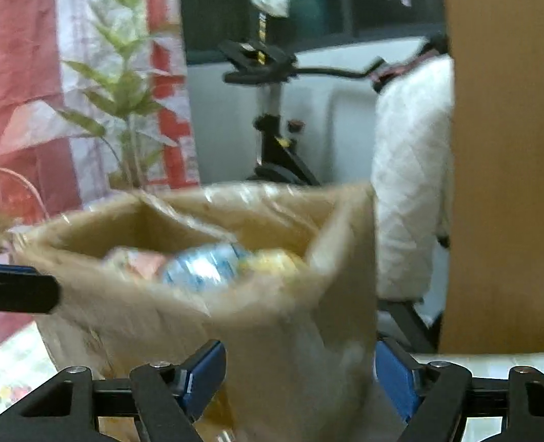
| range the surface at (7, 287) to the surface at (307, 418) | 22.6 cm |
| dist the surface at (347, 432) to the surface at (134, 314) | 23.7 cm |
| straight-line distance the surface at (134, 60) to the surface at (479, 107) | 99.3 cm |
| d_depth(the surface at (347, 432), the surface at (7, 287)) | 10.3 cm |
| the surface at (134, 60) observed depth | 106.6 cm |
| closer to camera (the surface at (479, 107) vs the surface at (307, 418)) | the surface at (307, 418) |
